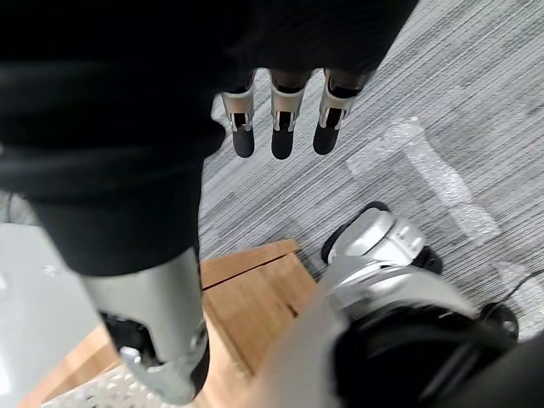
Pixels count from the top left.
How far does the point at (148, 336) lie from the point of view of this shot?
It's about 7.0cm away.
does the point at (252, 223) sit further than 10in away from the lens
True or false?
True.
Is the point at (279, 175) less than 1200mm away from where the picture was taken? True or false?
True.
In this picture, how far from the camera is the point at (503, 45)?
About 53.3cm from the camera.
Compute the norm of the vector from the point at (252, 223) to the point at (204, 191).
It's about 19.0cm.
